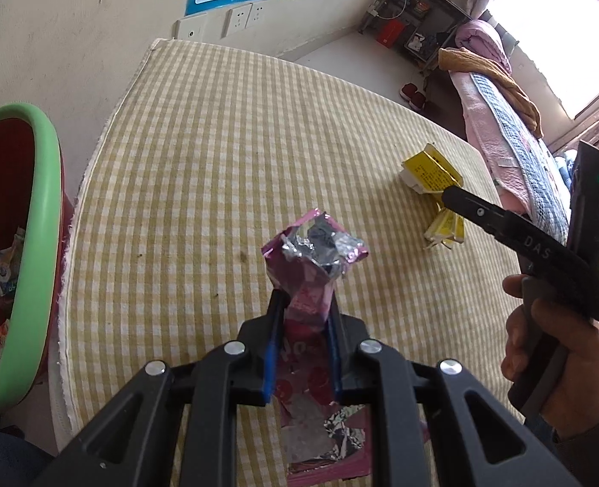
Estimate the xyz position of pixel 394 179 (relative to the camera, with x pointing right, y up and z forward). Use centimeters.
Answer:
(9.6, 6.4, 25.0)

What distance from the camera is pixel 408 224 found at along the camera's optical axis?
23.3 cm

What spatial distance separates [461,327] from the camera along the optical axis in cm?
21.4

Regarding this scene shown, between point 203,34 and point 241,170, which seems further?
point 203,34

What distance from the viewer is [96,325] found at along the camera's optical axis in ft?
0.369

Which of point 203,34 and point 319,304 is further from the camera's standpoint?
point 203,34

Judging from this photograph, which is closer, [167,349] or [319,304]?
[319,304]

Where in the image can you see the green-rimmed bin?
(29,203)

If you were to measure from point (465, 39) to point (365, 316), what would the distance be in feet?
7.009

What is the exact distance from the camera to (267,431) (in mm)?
128

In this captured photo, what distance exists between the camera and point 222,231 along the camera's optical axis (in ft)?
0.539

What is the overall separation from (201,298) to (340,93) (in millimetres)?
271

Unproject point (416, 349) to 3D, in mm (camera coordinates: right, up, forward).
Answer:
(94, -87, 186)

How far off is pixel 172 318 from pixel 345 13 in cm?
174.0

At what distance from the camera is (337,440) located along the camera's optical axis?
0.334ft

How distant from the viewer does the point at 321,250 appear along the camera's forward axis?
0.091 meters

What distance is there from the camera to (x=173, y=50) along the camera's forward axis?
20.7 centimetres

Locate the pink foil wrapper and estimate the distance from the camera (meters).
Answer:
(311, 262), 0.087 meters

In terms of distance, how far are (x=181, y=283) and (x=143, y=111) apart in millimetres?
148
